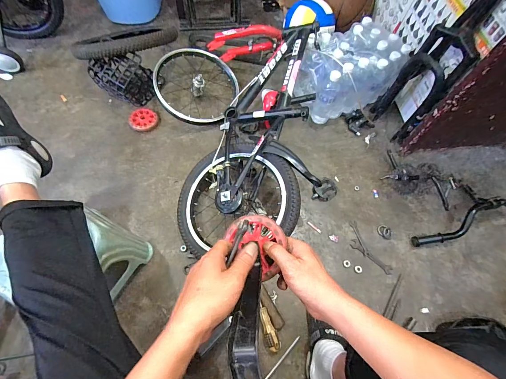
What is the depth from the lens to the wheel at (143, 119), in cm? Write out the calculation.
Edges: (128, 119), (159, 119)
Actual span across the line of sight ≈ 11.6 cm
Span in pixels = 159 - 128 = 31 px
Focal length ≈ 270 px
Depth = focal length × actual span / span in pixels = 270 × 11.6 / 31 = 101.0 cm
